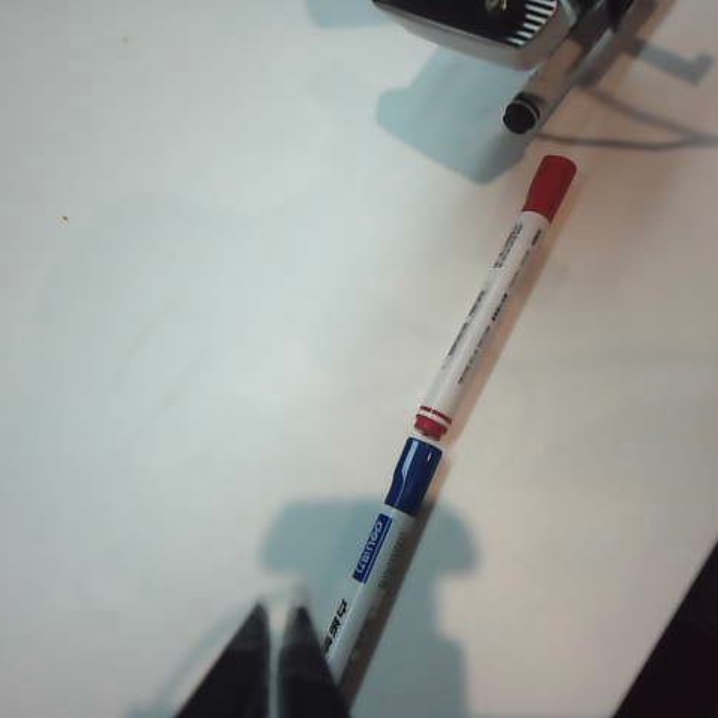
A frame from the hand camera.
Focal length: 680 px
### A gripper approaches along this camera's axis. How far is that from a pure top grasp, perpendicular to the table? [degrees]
20

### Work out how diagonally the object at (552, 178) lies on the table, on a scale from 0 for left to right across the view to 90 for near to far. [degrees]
62

